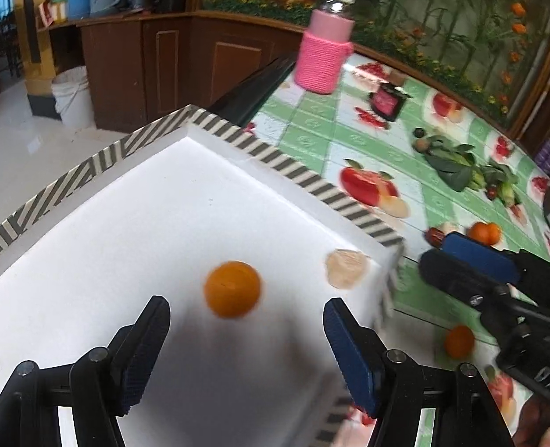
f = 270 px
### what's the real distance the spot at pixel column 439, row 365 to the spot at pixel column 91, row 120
192.6 centimeters

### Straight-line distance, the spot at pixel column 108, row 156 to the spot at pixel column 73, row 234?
6.3 centimeters

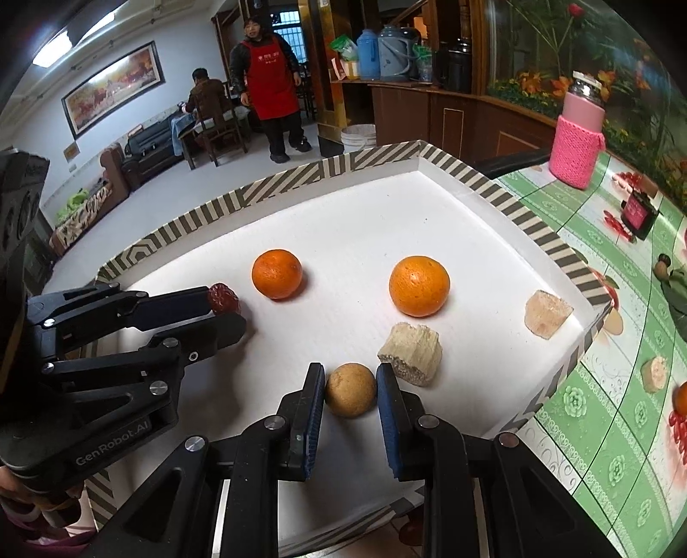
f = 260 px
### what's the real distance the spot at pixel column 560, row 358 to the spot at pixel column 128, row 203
419.6 centimeters

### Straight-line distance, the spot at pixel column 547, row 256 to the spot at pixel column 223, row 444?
21.8 centimeters

